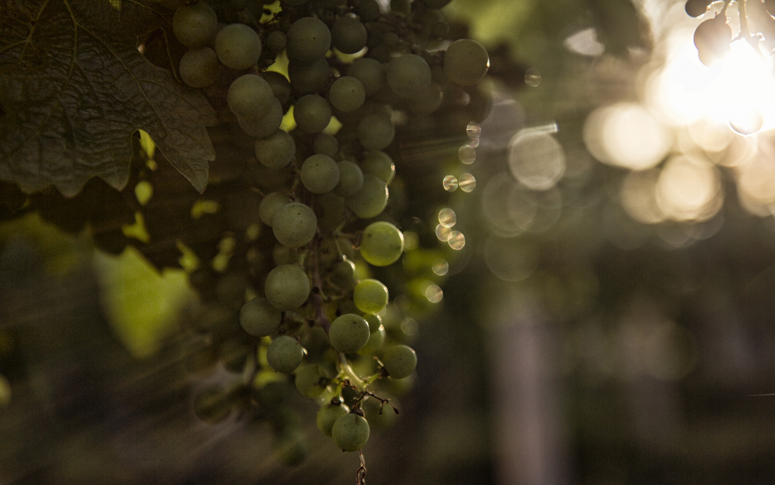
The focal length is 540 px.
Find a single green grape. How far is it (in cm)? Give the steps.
Position in the image: (238, 46)
Endpoints: (221, 30), (256, 62)
Size in the image = sqrt((256 - 221)**2 + (62 - 30)**2) = 47 px
Physical size ~ 1.4 cm
Distance from the camera = focal length * physical size / size in the image = 540 * 1.4 / 47 = 16.1 cm
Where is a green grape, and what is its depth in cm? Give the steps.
Position in the image: (249, 96)
Endpoints: (226, 98), (273, 94)
Size in the image = sqrt((273 - 226)**2 + (98 - 94)**2) = 47 px
Physical size ~ 1.4 cm
Distance from the camera = focal length * physical size / size in the image = 540 * 1.4 / 47 = 16.1 cm
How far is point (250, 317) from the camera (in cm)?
17.6
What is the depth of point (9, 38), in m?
0.15
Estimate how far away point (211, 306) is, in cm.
20.5
